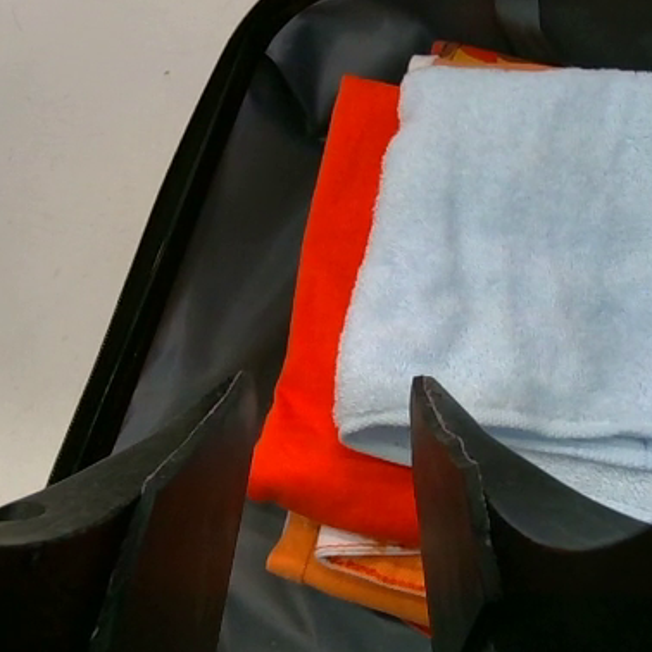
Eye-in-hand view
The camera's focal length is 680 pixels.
Given that the orange cloth at pixel (387,583) won't move, must the towel at pixel (563,282) go left or right to reach it?
A) right
B) left
B
Is a 18 cm forward movement of the gripper going to undershoot the towel at pixel (563,282) with the fingertips?
A) No
B) Yes
A
To get to the orange cloth at pixel (387,583), what vertical direction in the photo does the towel at pixel (563,282) need to move in?
A) up
B) down
B
